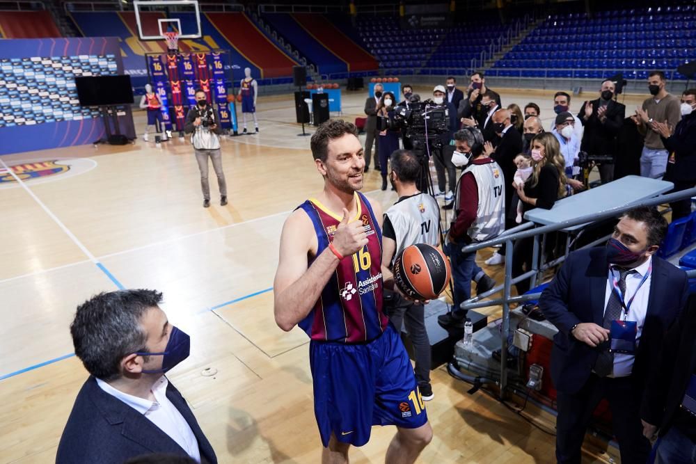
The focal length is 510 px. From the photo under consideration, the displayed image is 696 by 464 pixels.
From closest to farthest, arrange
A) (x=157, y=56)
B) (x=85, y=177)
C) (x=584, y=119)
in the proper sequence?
(x=584, y=119)
(x=85, y=177)
(x=157, y=56)

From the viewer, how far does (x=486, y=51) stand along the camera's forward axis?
28922mm

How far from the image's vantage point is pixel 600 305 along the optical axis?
2730 mm

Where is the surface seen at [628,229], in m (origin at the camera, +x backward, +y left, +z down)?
(-2.63, -1.44, -0.01)

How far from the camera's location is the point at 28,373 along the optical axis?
4.64 meters

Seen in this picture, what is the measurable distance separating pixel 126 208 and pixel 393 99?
17.8ft

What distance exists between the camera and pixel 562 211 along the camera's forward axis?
4.54 m

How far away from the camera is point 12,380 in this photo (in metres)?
4.57

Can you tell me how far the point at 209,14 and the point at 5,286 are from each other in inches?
1115

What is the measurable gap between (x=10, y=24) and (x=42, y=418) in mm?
26355

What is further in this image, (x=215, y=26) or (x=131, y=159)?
(x=215, y=26)

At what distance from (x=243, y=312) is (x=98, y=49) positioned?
1408cm

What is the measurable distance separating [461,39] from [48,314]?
97.9 ft

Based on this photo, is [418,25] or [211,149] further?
[418,25]

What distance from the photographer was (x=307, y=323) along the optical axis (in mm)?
2645

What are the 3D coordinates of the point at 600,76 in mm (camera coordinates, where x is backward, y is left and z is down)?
(-22469, -11104, -6843)

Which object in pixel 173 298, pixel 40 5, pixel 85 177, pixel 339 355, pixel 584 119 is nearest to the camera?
pixel 339 355

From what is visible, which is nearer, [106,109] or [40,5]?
[106,109]

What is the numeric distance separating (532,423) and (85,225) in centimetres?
768

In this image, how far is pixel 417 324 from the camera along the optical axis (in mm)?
3846

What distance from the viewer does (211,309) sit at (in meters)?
5.63

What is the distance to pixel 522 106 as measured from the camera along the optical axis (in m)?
19.7

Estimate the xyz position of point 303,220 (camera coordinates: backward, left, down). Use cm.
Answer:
(-254, 22, -6)
